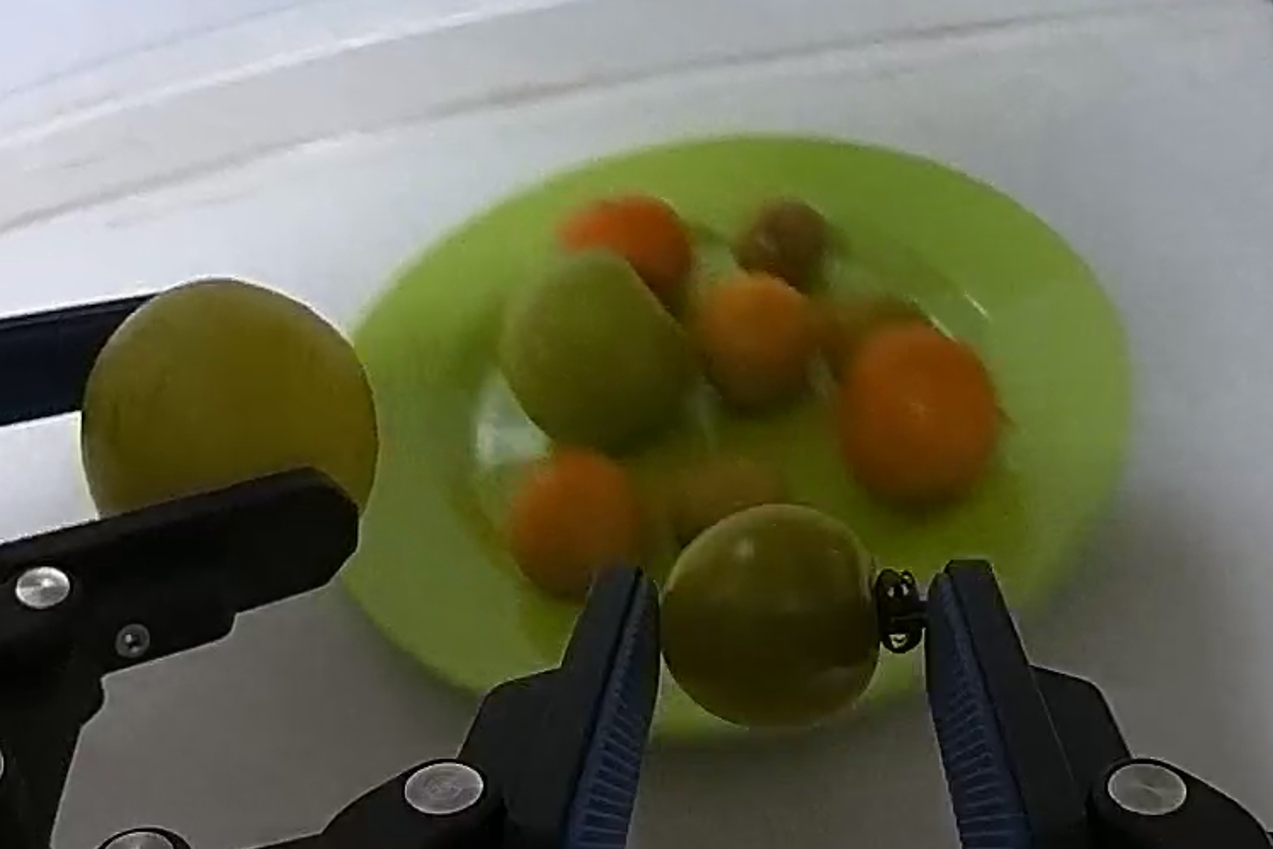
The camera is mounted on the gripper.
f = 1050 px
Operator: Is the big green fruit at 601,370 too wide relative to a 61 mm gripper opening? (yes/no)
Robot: no
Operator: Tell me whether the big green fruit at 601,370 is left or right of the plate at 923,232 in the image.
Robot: left
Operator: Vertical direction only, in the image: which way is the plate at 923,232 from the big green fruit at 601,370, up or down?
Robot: up
